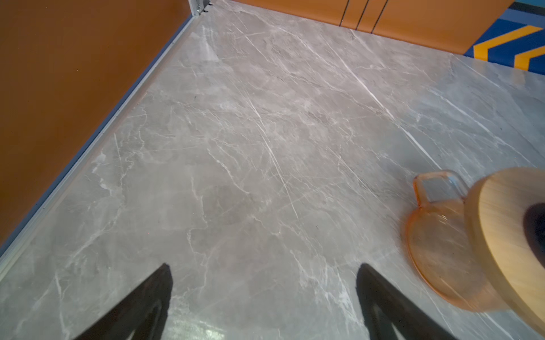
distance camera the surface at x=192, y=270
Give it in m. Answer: 0.202 metres
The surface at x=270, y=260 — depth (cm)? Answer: 20.9 centimetres
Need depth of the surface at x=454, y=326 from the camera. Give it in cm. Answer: 19.3 centimetres
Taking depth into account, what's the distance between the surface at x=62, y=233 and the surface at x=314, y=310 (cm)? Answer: 28.1 centimetres
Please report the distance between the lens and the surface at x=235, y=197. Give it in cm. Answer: 23.7 centimetres
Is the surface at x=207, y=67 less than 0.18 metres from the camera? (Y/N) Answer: N
